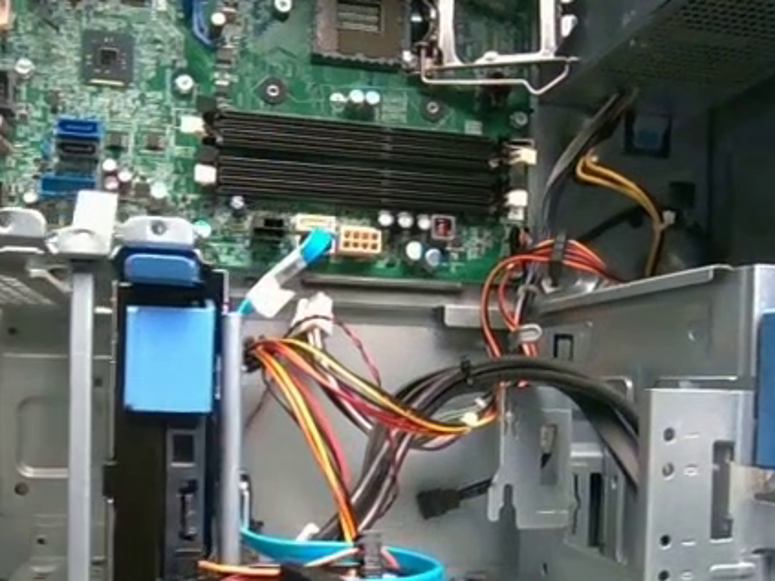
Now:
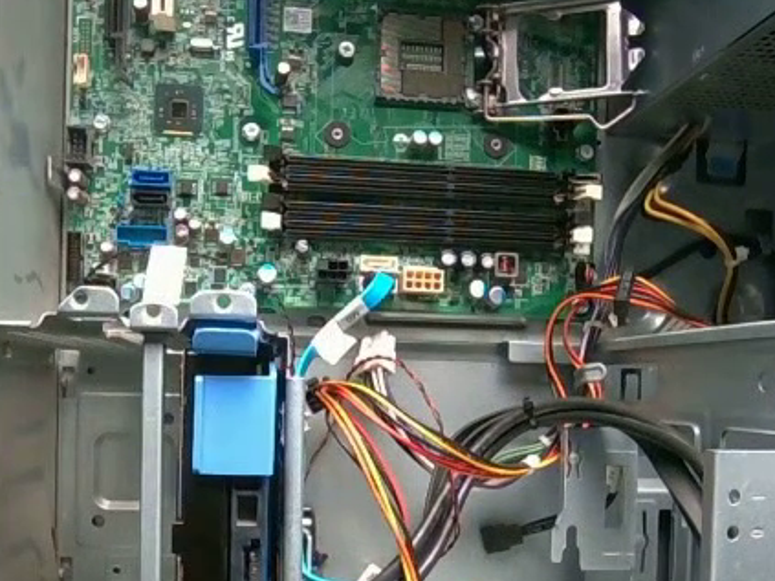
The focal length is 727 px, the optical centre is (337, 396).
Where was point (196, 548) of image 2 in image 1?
[129, 493]
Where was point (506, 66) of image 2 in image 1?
[442, 29]
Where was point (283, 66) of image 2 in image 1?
[217, 18]
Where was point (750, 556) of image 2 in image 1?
[683, 493]
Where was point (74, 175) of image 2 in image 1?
out of view
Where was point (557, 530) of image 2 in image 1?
[494, 488]
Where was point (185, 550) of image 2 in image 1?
[117, 494]
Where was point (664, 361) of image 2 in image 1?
[597, 319]
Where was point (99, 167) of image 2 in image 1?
[22, 115]
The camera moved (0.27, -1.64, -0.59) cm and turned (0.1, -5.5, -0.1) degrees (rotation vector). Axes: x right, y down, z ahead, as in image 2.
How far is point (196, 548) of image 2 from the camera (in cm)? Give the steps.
Match in image 1: (129, 493)
Lens distortion: small
With the camera's turn undone = (129, 493) rotated by (-0.1, 5.5, 0.1) degrees = (202, 492)
Disparity in y = 492 - 548 = -56 px
Pixels from centre = 492 - 396 = 96 px
Depth = (focal length × move down - pixels from centre × move ahead) / disparity = (727 × (-1.64) - 96 × (-0.59)) / (-56) = (-1192.28 - (-56.64)) / (-56) = -1135.64 / (-56) = 20.3 cm
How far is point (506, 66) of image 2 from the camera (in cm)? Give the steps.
Match in image 1: (442, 29)
Lens distortion: small
With the camera's turn undone = (442, 29) rotated by (-0.1, 5.5, 0.1) degrees = (515, 24)
Disparity in y = 24 - 66 = -42 px
Pixels from centre = 24 - 396 = -372 px
Depth = (focal length × move down - pixels from centre × move ahead) / disparity = (727 × (-1.64) - (-372) × (-0.59)) / (-42) = (-1192.28 - 219.48) / (-42) = -1411.76 / (-42) = 33.6 cm
